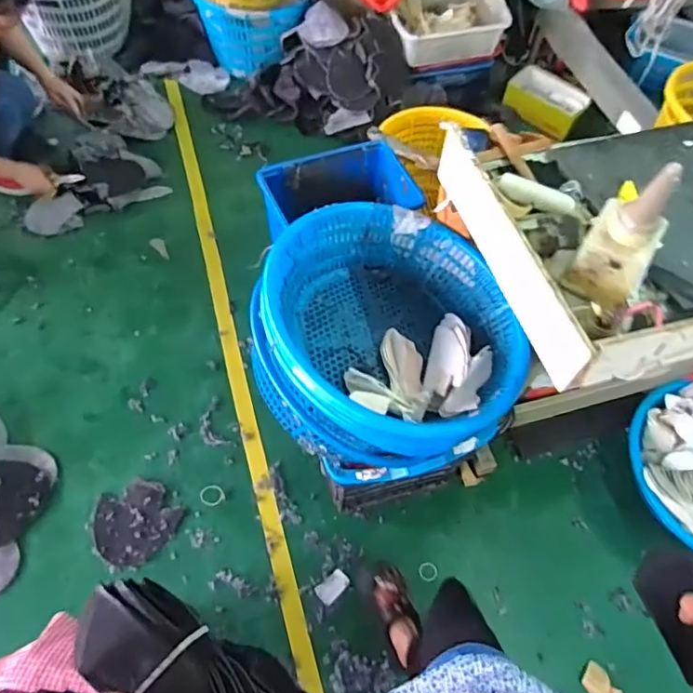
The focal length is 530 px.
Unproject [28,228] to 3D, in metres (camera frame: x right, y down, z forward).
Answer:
(-1.009, -0.373, 1.748)

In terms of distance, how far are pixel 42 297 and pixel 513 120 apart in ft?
5.908

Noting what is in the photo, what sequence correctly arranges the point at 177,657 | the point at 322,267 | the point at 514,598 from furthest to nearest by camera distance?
the point at 514,598 → the point at 322,267 → the point at 177,657

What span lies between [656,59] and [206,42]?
1729mm

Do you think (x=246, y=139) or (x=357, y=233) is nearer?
(x=357, y=233)

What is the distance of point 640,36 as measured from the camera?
79.23 inches

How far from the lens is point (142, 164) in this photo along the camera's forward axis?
6.220 feet

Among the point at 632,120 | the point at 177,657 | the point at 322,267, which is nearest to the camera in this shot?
the point at 177,657

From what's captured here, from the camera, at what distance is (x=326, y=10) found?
194.1 cm

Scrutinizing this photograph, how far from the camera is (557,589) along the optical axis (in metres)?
1.278

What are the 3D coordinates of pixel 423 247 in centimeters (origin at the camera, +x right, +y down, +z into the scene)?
(17.1, -21.6, 117.6)

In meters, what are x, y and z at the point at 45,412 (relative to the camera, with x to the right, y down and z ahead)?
(-0.818, 0.181, 1.473)

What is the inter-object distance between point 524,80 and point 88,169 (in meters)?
1.648

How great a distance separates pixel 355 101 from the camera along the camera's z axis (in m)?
1.939

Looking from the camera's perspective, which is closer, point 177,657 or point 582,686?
point 177,657

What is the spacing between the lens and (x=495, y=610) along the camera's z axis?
1250mm

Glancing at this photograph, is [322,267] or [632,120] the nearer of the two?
[322,267]

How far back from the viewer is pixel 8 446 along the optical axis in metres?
1.368

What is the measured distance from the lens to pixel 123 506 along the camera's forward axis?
133.8 cm

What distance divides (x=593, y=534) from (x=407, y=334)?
754 millimetres

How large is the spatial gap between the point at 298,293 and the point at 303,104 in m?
1.221

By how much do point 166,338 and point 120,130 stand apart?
2.596ft

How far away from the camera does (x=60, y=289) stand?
5.412 ft
